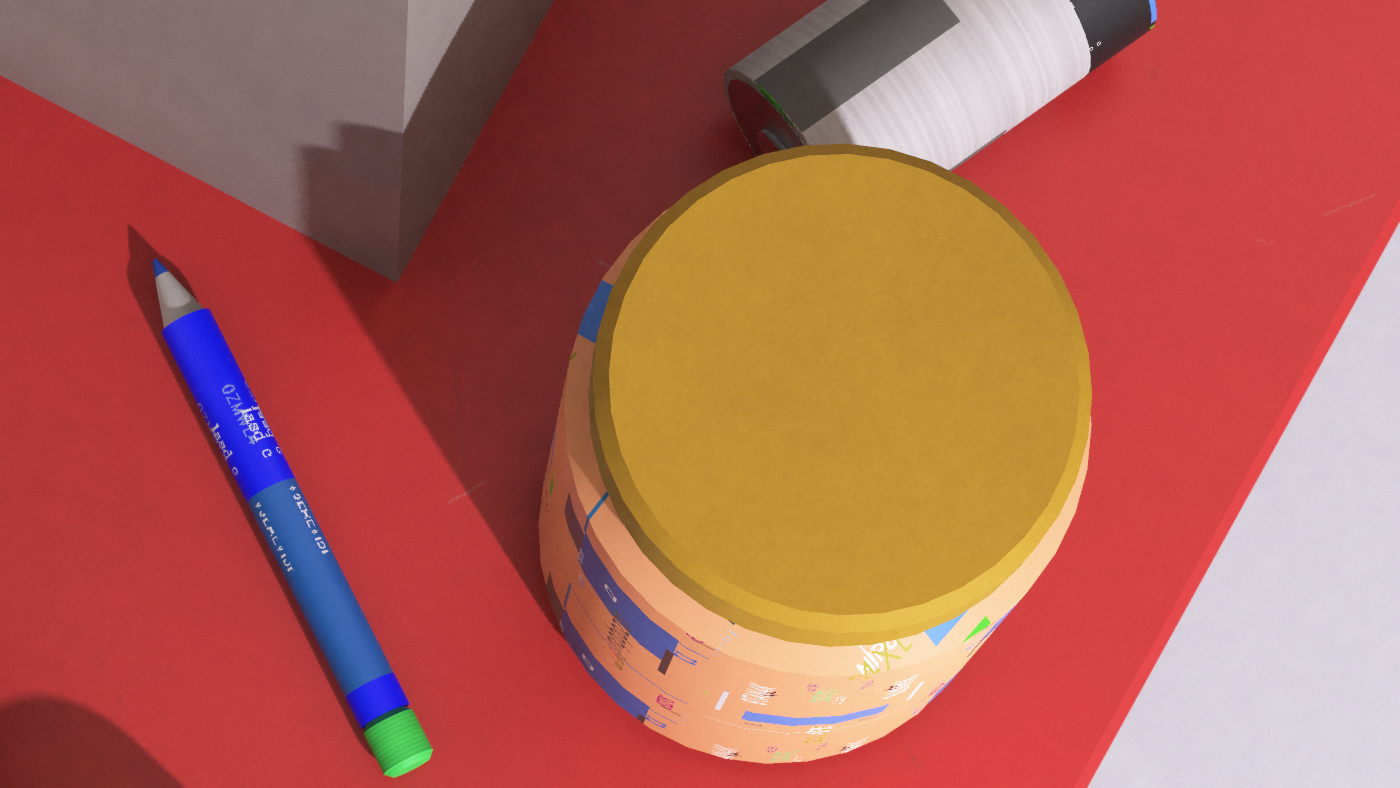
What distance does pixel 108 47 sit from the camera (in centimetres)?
64.1

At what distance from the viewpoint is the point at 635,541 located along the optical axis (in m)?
0.580

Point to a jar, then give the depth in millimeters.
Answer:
(811, 451), 572 millimeters

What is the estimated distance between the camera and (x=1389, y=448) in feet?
4.446

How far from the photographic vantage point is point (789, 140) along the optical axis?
2.199 ft

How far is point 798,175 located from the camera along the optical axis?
580mm

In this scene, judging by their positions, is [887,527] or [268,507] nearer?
[887,527]

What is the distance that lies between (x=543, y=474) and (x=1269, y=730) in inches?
27.01

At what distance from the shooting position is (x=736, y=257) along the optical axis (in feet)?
1.893

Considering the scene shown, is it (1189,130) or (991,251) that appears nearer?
(991,251)

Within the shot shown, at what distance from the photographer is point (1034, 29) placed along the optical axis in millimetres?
672

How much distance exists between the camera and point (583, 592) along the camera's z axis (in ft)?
2.057

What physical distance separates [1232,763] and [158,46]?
0.761m

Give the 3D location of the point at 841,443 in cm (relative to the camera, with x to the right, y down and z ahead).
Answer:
(1.9, 0.6, 57.3)

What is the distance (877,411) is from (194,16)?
0.111 m

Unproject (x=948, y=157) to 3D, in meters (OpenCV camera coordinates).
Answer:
(0.038, -0.037, 0.675)

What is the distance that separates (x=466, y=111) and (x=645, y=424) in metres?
0.106

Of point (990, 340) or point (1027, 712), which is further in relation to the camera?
point (1027, 712)
